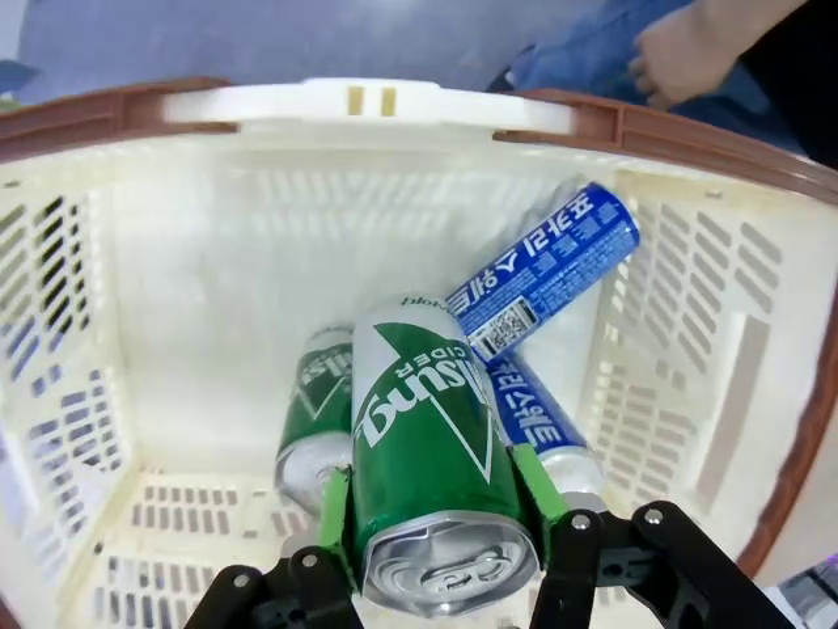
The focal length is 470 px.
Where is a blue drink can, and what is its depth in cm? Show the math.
Position in the image: (585, 235)
Edges: (519, 241), (568, 302)
Span in pixels = √((568 - 519)² + (302 - 241)²) = 78 px
Real span ≈ 5.0 cm
Distance = focal length · real span / span in pixels = 470 · 5.0 / 78 = 30.1 cm
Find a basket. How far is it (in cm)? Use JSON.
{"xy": [190, 223], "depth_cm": 27.2}
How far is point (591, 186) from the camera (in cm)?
28.2
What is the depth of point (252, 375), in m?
0.312
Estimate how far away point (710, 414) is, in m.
0.226
